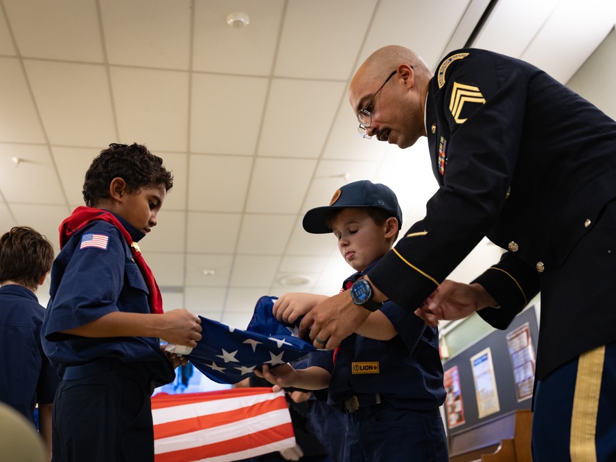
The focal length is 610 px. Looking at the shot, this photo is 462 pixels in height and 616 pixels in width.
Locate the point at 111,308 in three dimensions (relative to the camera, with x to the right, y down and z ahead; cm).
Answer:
(-49, 19, 150)

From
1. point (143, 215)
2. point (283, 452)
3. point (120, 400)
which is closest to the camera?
point (120, 400)

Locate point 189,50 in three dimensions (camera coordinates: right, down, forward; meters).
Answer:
(-0.82, -1.25, 4.17)

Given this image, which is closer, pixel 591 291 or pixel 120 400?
pixel 591 291

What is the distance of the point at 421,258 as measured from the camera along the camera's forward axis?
4.06 ft

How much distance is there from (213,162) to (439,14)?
2.45 metres

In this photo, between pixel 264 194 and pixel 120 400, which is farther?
pixel 264 194

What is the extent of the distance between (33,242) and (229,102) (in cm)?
248

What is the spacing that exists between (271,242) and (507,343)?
2.86m

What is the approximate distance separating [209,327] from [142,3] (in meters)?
2.82

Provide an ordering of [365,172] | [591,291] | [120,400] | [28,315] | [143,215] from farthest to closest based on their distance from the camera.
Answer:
[365,172] → [28,315] → [143,215] → [120,400] → [591,291]

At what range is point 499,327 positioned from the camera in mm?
1596

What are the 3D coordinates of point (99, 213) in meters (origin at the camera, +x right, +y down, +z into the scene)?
(-0.61, -0.05, 1.78)

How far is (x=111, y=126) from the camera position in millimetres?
4962

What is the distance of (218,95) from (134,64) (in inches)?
26.1

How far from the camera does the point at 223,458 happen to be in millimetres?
3117

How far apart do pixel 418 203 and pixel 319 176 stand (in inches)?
47.1

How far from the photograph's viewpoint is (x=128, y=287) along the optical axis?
1.71 metres

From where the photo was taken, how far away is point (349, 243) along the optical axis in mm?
1975

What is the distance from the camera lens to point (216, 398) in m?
3.41

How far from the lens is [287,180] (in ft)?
19.2

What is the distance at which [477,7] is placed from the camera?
12.8ft

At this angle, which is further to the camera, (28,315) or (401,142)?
(28,315)
